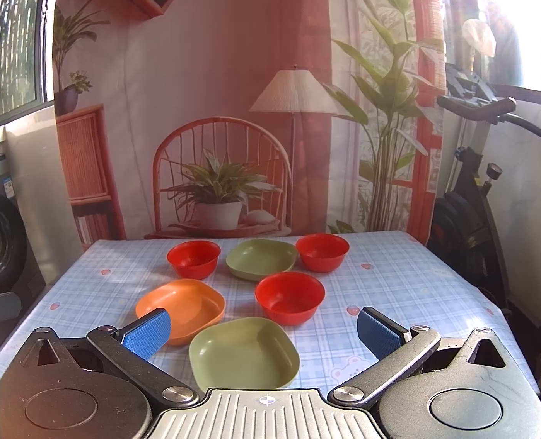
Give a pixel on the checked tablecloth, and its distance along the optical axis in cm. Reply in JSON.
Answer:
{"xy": [393, 280], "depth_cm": 57.5}

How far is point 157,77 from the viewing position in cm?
70.1

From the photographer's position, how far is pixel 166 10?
0.619 m

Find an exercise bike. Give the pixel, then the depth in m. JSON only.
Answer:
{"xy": [478, 188], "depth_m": 0.775}

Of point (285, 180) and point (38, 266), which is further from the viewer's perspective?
point (38, 266)

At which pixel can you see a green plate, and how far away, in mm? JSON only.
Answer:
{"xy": [261, 259], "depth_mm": 668}

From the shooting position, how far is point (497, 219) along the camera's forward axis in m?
0.742

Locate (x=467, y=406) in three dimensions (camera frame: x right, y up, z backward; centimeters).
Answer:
(4.3, -3.9, -4.1)

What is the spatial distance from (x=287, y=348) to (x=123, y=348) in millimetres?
361

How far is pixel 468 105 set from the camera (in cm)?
59.7

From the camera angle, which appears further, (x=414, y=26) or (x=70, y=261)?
(x=70, y=261)

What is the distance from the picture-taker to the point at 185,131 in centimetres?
76.8

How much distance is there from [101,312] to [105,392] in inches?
21.76

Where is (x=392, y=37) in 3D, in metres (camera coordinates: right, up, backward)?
(0.360, 0.547, -0.678)

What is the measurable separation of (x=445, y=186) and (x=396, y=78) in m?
0.461

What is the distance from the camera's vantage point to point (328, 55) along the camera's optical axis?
2.301ft

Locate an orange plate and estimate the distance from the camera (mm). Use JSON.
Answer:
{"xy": [181, 304], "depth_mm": 516}

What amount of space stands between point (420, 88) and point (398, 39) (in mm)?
169

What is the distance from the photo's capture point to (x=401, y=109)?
0.770 m

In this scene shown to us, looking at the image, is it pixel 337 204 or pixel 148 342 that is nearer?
pixel 148 342

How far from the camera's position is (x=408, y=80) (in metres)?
0.732
